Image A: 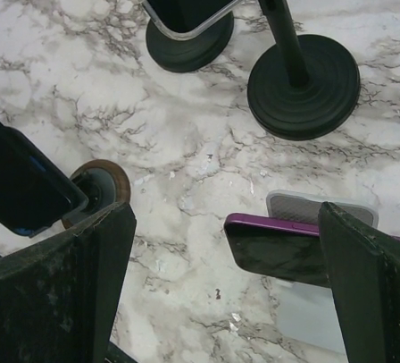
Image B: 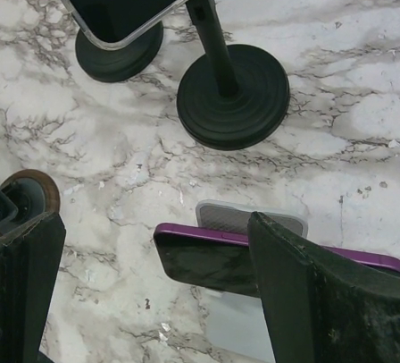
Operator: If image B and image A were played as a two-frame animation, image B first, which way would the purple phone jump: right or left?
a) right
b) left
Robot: a
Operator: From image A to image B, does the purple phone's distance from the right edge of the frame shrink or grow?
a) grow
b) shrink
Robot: a
